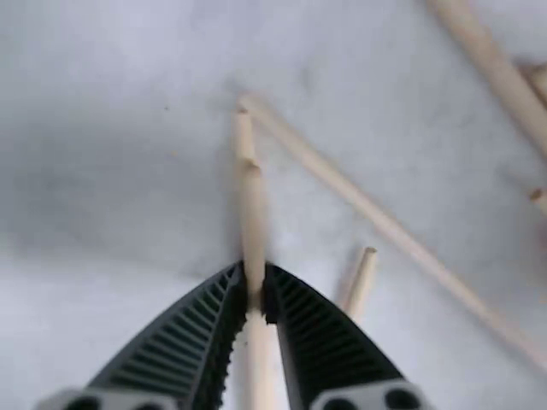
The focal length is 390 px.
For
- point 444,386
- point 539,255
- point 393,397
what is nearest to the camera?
point 393,397

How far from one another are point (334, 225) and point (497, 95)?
0.172 ft

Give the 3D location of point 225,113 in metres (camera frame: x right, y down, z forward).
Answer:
(-0.012, -0.023, 0.098)

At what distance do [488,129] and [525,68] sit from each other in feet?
0.052

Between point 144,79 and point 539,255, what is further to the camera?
point 539,255

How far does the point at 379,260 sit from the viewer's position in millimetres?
118

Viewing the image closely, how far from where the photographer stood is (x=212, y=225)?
4.38 inches

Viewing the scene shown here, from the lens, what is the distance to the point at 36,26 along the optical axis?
88 mm

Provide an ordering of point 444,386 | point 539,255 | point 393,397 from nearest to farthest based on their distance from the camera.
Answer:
1. point 393,397
2. point 539,255
3. point 444,386

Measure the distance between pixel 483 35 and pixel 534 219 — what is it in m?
0.055

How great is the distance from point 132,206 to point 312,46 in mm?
64

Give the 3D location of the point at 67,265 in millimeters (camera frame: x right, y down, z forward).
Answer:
(-63, 18, 118)

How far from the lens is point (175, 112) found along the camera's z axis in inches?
3.82

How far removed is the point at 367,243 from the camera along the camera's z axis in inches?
4.54

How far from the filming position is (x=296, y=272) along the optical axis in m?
0.120

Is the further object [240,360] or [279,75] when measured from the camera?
[240,360]

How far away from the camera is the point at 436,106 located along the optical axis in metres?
0.097

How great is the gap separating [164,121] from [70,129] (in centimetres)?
2.4

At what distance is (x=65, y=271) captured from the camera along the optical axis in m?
0.119

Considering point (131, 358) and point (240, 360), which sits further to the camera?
point (240, 360)

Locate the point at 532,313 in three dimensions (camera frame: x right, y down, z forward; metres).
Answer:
(0.085, 0.035, 0.126)

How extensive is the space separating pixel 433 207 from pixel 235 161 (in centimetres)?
5.7

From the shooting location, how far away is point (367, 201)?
0.108 metres
